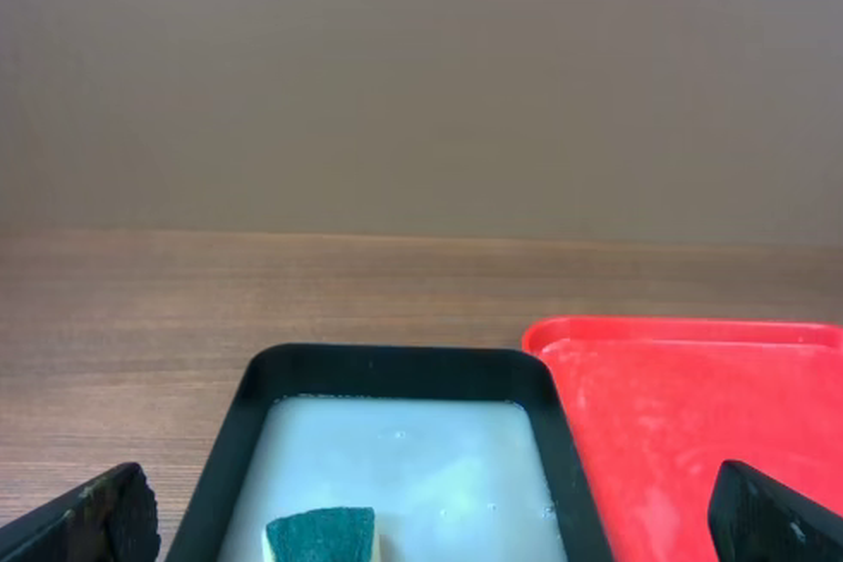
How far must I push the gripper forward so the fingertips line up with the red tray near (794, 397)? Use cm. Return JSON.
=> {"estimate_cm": 25.6}
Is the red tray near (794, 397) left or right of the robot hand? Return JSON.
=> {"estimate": "right"}
